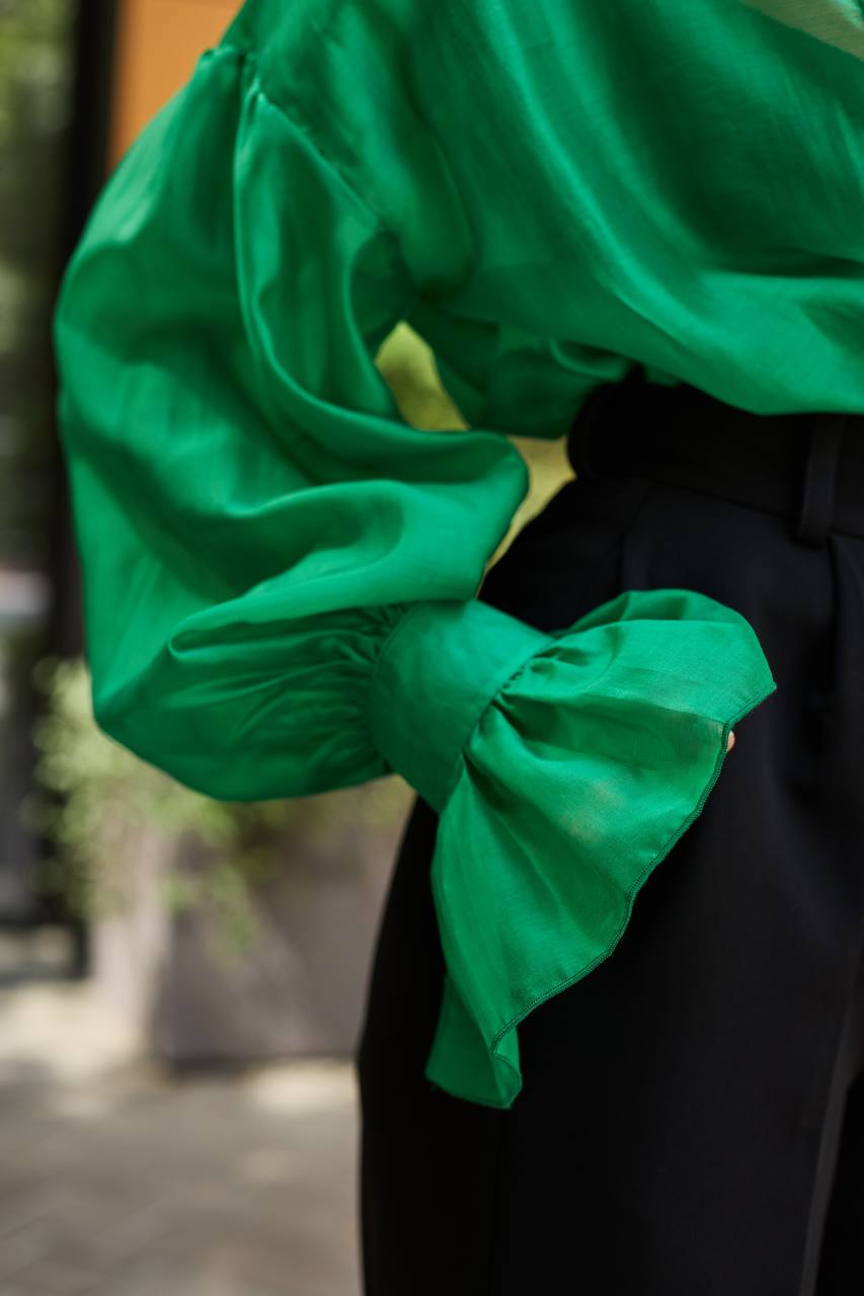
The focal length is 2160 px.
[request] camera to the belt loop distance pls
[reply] Roughly 864 mm.
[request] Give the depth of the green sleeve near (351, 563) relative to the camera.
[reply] Roughly 873 mm.
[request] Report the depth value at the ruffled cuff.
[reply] Roughly 806 mm.
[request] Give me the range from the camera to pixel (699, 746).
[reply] Roughly 784 mm.
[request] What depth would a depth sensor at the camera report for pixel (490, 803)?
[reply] Roughly 835 mm.
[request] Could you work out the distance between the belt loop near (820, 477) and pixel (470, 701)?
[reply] Roughly 167 mm.
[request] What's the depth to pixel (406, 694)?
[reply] Roughly 870 mm.
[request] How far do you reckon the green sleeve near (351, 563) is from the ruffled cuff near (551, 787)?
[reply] Roughly 134 mm.
